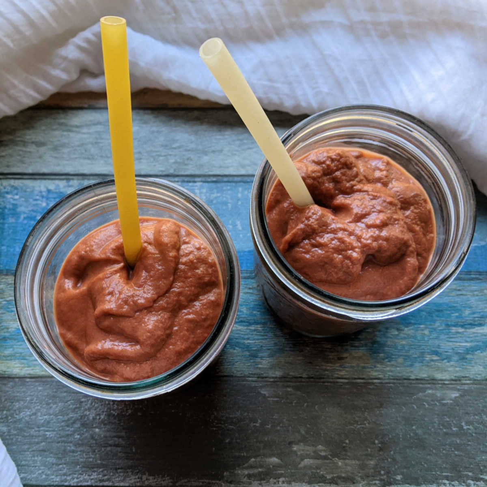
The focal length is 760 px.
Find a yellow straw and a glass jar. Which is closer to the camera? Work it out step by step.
Yellow straw: pixel (121, 131), depth ≈ 28.0 cm
Glass jar: pixel (415, 161), depth ≈ 36.7 cm
Compare the depths: 28.0 < 36.7
Answer: yellow straw
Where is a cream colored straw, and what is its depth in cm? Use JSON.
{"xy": [253, 117], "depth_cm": 30.4}
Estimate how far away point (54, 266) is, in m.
0.354
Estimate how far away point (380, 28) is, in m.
0.417
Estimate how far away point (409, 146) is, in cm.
36.3
